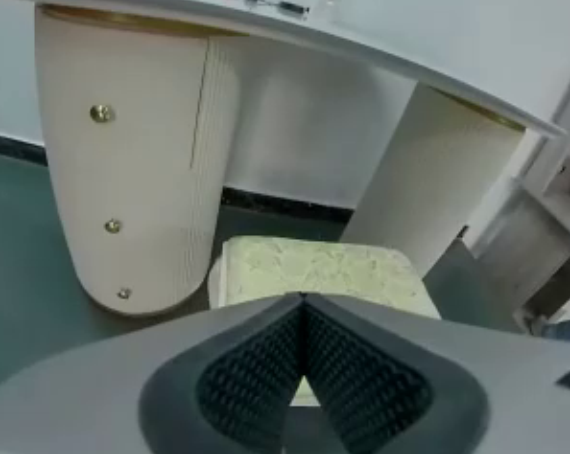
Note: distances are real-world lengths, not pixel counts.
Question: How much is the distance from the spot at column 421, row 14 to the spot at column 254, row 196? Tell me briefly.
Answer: 0.912 meters or so.

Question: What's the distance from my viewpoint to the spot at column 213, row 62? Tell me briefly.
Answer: I'd estimate 0.380 meters.

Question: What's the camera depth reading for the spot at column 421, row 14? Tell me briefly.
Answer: About 0.705 meters.

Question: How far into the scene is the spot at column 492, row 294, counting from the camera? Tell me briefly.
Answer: The spot at column 492, row 294 sits about 1.226 meters away.

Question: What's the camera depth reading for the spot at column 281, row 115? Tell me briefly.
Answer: Looks like 0.946 meters.

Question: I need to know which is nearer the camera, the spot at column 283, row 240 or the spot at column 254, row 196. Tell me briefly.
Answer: The spot at column 283, row 240 is nearer.

